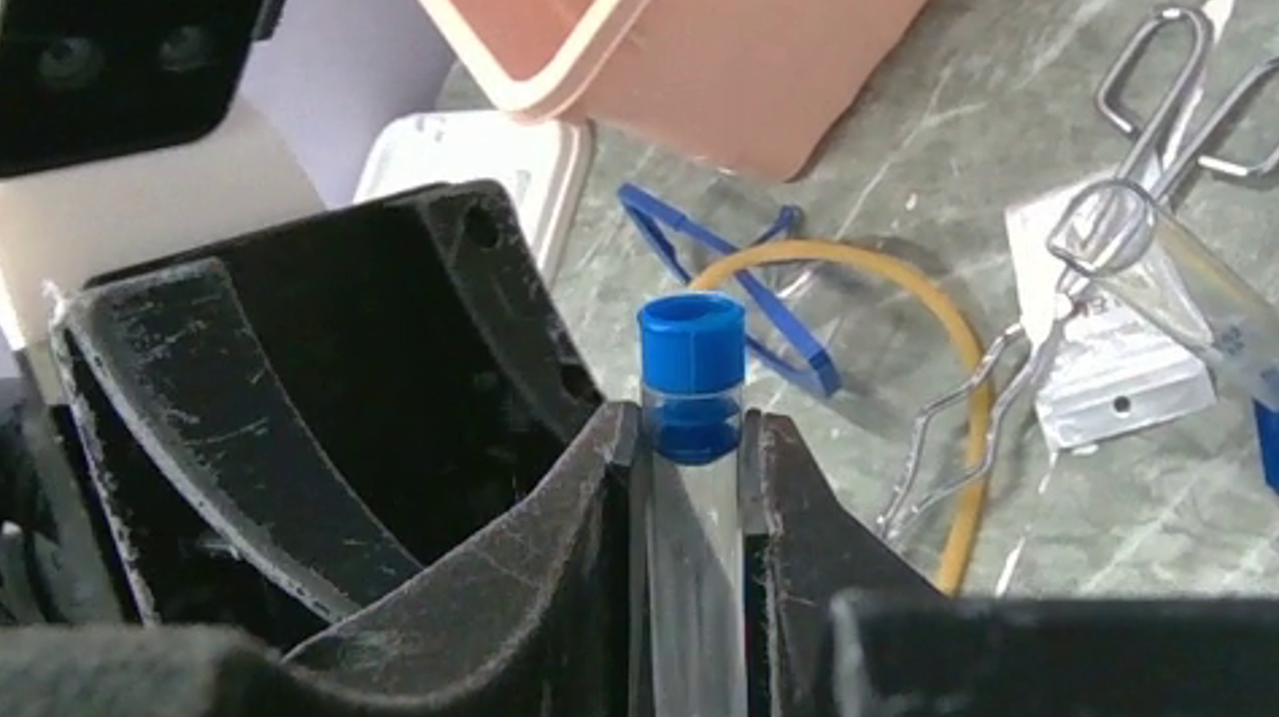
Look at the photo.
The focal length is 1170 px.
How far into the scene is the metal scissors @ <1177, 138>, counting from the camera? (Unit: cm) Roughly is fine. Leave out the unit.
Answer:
40
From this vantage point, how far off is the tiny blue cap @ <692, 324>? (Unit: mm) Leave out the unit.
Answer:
140
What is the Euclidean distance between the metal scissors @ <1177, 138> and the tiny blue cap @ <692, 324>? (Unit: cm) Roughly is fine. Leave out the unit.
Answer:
31
